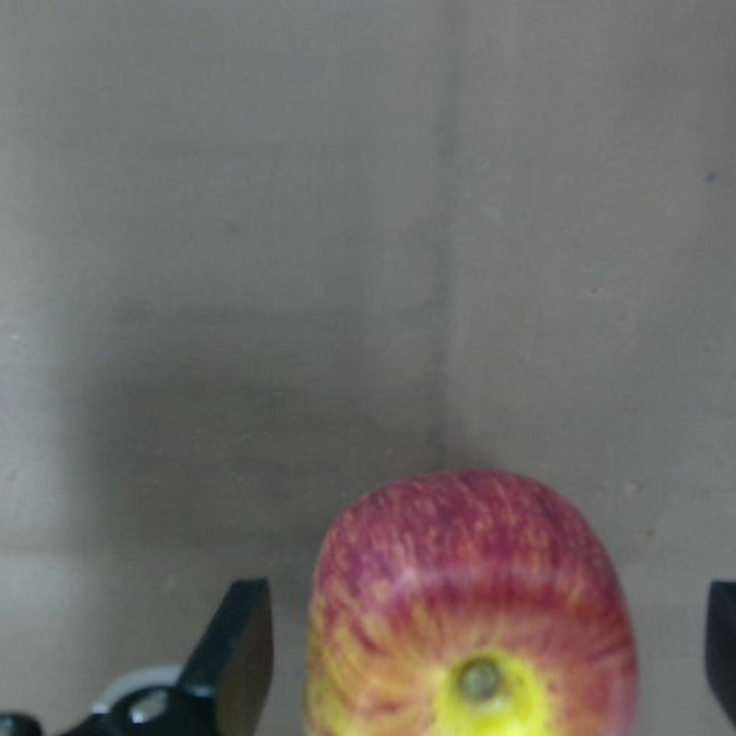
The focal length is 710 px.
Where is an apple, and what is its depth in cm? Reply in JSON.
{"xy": [469, 617], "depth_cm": 13.7}
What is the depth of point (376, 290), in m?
0.187
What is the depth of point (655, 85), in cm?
17.8
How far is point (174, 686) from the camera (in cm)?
10.8
